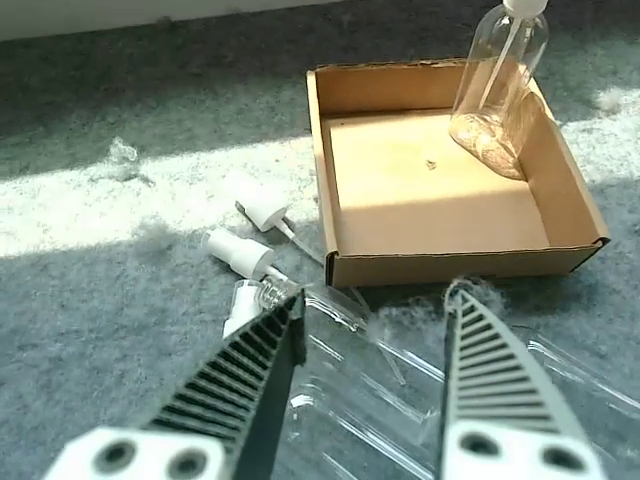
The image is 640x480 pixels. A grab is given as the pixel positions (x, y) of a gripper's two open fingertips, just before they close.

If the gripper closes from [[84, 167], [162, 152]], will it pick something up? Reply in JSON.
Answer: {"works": true}

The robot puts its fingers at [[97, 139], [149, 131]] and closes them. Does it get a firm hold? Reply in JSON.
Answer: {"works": false, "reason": "misses"}

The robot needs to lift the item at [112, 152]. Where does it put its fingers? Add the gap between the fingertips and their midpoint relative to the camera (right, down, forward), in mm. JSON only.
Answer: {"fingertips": [[116, 180], [133, 139]], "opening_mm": 38, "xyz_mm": [-137, -56, 320]}

